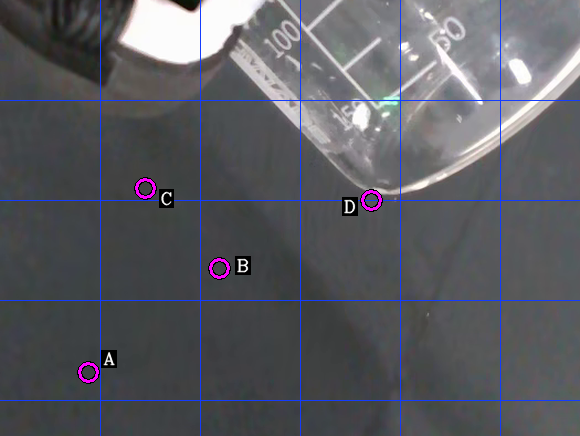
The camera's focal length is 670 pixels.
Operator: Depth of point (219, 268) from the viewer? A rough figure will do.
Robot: It's about 27 cm away.
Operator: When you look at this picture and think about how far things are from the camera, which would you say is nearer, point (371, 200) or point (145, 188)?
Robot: Point (145, 188), it seems.
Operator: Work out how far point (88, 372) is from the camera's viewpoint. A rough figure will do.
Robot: Roughly 23 cm.
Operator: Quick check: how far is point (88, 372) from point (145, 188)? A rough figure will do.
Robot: Looks like 7 cm.
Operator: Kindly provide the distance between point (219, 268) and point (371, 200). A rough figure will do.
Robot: approx 10 cm
